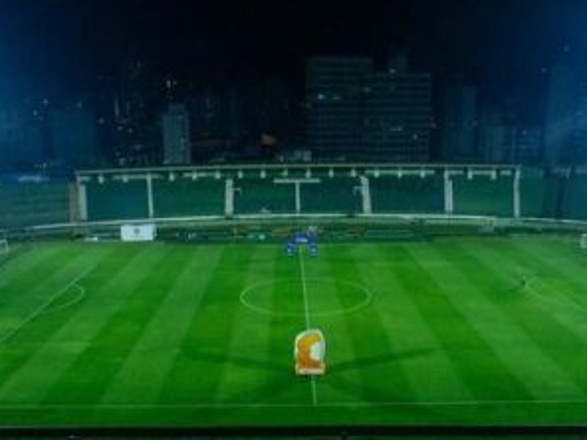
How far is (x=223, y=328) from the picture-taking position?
38.0 m

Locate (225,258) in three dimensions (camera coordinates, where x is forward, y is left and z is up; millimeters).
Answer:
(55892, 5810, -3392)

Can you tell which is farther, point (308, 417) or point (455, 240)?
point (455, 240)

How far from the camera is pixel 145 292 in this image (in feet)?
151

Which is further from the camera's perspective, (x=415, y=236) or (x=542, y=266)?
(x=415, y=236)

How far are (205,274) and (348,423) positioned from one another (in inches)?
1032

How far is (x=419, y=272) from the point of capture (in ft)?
166

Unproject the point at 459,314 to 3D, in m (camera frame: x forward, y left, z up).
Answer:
(40.21, -10.21, -5.87)

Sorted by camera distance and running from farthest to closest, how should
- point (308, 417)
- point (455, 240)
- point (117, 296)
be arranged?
1. point (455, 240)
2. point (117, 296)
3. point (308, 417)

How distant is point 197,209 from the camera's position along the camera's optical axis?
80.6m

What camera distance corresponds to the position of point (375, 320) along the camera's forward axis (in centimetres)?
3932

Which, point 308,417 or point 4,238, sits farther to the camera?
point 4,238

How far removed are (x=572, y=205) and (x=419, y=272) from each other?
35.4 m

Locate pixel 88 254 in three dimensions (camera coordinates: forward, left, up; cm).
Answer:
(5892, 1826, -322)

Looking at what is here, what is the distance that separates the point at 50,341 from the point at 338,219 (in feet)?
154

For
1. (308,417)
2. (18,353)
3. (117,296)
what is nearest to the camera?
(308,417)

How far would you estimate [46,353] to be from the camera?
34536 millimetres

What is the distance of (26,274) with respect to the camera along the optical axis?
51.6 m

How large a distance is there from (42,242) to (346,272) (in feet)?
106

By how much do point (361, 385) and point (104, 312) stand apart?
1921cm

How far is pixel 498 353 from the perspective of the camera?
33.4 metres

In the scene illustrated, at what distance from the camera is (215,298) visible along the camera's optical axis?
44.0 m

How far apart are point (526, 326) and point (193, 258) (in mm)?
28965
